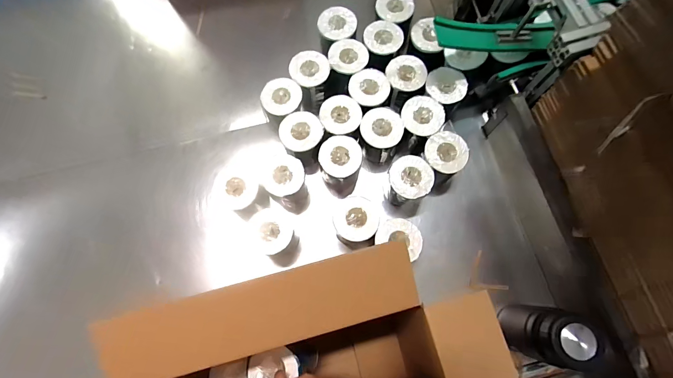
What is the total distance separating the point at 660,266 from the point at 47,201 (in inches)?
49.67

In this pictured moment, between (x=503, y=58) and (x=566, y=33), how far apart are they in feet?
0.585

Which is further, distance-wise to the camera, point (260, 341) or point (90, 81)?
point (90, 81)

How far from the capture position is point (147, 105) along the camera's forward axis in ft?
2.821

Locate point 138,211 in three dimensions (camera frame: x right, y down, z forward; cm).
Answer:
(-51.5, 6.0, 87.7)

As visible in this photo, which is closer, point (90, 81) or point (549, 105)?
point (549, 105)

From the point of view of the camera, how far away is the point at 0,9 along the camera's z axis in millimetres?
1080

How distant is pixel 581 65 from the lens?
1.858ft

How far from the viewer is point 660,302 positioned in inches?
20.73

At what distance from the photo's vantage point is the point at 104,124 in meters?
0.852

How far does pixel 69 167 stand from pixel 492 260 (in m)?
1.159

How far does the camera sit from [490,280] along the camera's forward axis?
3.225ft

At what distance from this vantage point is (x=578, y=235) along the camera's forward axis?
61.4 cm

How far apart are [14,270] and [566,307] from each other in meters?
1.277

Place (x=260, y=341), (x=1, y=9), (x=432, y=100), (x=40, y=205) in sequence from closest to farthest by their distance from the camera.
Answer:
(x=260, y=341) < (x=432, y=100) < (x=40, y=205) < (x=1, y=9)

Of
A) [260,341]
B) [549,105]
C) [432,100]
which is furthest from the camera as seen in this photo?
[432,100]

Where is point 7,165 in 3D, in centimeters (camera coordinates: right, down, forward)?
(-82.1, -6.0, 84.1)

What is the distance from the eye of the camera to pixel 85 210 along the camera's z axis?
0.866m

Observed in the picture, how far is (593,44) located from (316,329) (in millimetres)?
632

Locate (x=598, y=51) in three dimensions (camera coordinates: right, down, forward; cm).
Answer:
(44.5, -23.3, 57.0)

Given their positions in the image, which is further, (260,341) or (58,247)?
(58,247)

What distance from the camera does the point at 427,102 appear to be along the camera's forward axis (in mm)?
732

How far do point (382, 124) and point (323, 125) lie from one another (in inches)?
5.10
